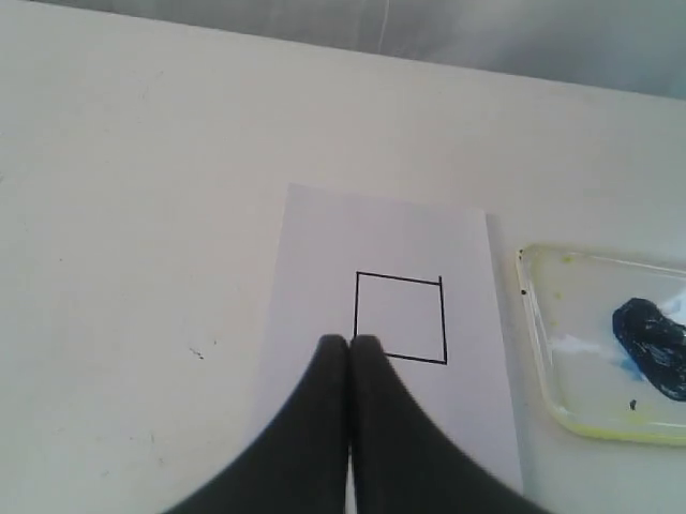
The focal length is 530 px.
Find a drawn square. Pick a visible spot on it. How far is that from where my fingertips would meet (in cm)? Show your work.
Where the fingertips would meet: at (348, 373), depth ≈ 12.0 cm
Drawn square: at (399, 317), depth ≈ 47.4 cm
Ahead = object depth - fingertip depth = 47.4 - 12.0 = 35.4 cm
Right of the fingertips ≈ 5.1 cm
Down from the fingertips ≈ 4.4 cm
Total distance = √(ahead² + right² + down²) = √(35.4² + 5.1² + 4.4²) = 36.0 cm
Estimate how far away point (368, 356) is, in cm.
10.4
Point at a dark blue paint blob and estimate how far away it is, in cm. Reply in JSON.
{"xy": [653, 347], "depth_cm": 49.2}
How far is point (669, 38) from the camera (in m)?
0.740
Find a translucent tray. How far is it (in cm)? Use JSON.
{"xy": [541, 365], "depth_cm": 46.7}
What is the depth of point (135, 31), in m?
0.665
